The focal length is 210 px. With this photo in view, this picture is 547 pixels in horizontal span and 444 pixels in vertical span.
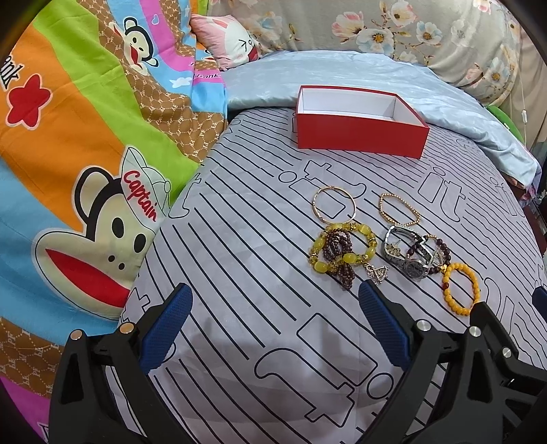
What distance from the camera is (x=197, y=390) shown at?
0.134 m

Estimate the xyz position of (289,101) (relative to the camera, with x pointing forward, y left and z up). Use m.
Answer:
(0.439, -0.036, 0.284)

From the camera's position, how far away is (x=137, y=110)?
0.284 meters

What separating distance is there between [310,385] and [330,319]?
0.210 feet

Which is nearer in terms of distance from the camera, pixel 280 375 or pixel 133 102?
pixel 280 375

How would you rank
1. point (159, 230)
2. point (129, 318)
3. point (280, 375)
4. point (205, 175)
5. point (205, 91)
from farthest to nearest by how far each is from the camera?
1. point (205, 91)
2. point (205, 175)
3. point (159, 230)
4. point (129, 318)
5. point (280, 375)

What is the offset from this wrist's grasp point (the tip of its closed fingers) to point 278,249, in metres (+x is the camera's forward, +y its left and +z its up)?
(0.093, -0.005, 0.005)

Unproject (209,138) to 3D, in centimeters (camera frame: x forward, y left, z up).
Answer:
(44.1, 14.8, 19.3)

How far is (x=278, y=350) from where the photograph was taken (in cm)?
15.9

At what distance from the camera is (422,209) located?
0.766 feet

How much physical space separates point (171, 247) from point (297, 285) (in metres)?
0.157

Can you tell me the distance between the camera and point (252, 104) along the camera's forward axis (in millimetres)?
458

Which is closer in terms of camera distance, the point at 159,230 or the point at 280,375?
the point at 280,375

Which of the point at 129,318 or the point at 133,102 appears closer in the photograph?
the point at 129,318

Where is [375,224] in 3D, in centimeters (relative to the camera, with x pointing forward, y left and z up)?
(23.0, -12.1, -0.4)

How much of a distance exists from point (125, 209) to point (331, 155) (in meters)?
0.313

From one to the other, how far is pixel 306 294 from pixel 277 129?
0.323m

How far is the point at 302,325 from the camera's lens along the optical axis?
171 mm

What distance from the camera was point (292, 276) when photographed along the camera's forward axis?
0.203 meters

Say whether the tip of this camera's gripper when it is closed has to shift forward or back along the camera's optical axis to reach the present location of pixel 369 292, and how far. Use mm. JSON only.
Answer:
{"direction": "back", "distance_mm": 32}

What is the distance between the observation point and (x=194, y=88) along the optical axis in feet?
1.552

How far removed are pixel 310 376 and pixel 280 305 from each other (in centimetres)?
7.3

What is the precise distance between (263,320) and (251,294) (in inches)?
1.14

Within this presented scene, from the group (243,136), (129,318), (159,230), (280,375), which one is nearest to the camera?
(280,375)

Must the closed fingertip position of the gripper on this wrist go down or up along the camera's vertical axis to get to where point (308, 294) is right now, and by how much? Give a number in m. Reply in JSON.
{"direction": "down", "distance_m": 0.034}

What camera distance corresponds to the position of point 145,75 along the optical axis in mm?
311

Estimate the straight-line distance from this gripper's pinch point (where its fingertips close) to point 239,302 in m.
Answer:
0.081
